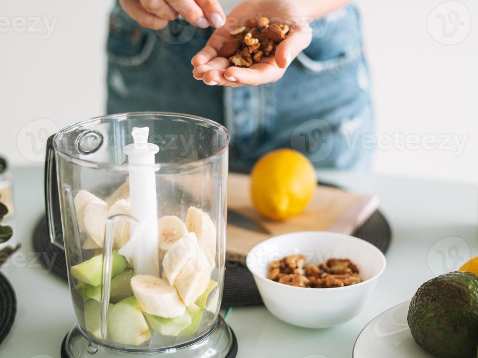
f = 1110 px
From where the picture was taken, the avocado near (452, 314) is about 87.7 cm away.
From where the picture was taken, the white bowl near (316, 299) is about 97.2 cm away.
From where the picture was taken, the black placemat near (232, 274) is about 110.5 cm away.
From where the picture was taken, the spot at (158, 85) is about 149.3 cm away.
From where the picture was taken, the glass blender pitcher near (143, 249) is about 91.5 cm away.
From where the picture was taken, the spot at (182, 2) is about 110.5 cm away.
